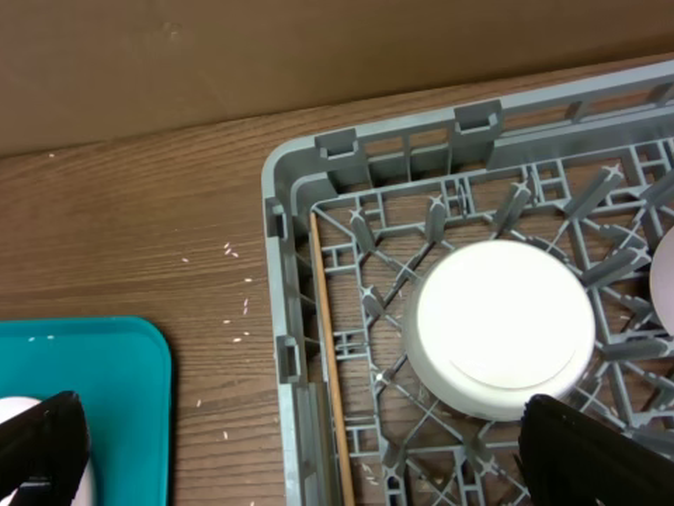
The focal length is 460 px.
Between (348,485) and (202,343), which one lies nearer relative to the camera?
(348,485)

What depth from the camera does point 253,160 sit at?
1.449 feet

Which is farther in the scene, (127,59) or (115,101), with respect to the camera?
(115,101)

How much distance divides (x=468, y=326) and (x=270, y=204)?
15.4cm

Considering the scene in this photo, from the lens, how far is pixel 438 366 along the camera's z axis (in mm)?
274

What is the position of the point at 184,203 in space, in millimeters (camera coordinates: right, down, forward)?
(-152, -50, 443)

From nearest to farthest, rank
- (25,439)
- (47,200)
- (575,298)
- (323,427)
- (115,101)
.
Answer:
(25,439), (575,298), (323,427), (115,101), (47,200)

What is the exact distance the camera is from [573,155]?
0.370 m

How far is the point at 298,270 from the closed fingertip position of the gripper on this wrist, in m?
0.253

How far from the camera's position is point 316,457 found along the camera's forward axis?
30.5 cm

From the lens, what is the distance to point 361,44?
36.6cm

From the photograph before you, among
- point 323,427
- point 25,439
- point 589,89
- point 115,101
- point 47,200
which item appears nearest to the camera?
point 25,439

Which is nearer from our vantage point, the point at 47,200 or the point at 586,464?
the point at 586,464

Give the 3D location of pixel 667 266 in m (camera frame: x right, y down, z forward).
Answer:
(0.206, 0.008, 0.300)

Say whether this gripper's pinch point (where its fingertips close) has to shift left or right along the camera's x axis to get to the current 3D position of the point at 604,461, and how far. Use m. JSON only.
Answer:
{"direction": "right", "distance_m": 0.049}

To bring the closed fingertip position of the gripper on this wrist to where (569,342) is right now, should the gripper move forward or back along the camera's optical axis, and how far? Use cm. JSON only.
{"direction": "forward", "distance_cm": 17.0}

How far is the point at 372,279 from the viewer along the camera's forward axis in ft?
1.272

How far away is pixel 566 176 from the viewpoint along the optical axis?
379mm

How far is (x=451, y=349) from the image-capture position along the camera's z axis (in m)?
0.274

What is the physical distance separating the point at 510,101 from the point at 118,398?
0.397 m

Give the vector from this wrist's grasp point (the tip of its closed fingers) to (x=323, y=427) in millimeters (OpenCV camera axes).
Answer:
(-3, 92, 235)

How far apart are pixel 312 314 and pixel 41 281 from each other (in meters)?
0.299

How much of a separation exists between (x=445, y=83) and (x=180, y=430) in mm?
389

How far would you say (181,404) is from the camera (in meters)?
0.389

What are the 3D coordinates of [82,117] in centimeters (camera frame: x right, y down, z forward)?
(-25.5, -13.6, 43.5)

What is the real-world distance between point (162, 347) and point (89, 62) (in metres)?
0.250

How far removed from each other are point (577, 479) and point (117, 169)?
49.4 centimetres
